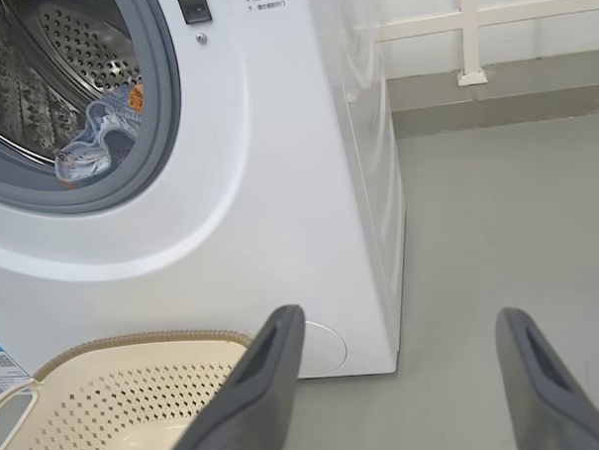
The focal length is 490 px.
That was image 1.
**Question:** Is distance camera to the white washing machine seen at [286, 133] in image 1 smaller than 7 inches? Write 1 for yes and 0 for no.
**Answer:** 0

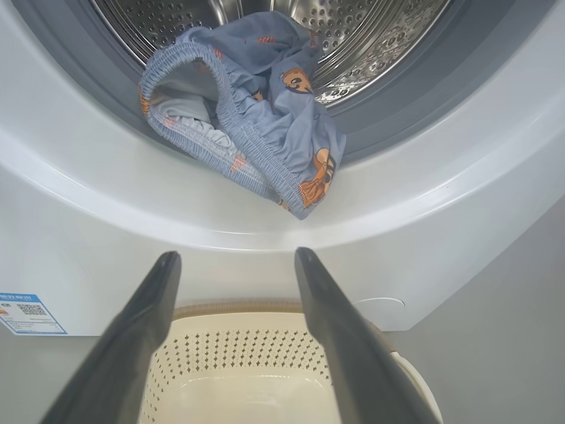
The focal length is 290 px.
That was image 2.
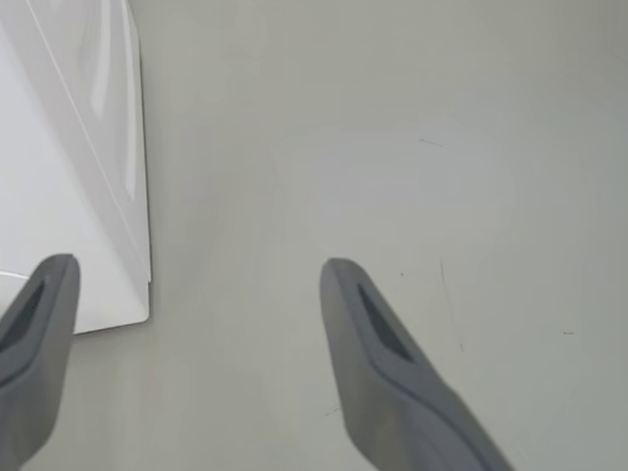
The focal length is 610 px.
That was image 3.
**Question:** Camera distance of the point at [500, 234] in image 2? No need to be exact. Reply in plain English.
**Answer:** About 12 inches.

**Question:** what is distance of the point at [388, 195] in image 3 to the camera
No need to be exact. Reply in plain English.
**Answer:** Close to 21 inches.

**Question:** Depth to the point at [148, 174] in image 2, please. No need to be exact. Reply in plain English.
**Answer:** The depth is 8 inches.

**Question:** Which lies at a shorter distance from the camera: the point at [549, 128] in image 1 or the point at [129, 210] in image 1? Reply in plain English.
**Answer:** The point at [129, 210] in image 1 is closest.

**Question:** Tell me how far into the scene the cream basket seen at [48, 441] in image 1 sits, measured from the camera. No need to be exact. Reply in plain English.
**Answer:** The cream basket seen at [48, 441] in image 1 sits about 22 inches away.

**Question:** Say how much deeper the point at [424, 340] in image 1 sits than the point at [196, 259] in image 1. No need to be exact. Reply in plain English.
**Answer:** Estimated 4 inches.

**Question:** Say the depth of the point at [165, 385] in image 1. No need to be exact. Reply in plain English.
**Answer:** Maybe 24 inches.

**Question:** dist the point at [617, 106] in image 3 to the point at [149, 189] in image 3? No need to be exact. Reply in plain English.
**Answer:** Best guess: 16 inches.

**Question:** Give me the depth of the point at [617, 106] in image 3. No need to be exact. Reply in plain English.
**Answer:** That's 22 inches.

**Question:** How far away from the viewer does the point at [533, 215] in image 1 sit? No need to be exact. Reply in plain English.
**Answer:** Around 29 inches.

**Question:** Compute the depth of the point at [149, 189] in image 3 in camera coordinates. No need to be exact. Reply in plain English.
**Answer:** It's about 21 inches away.

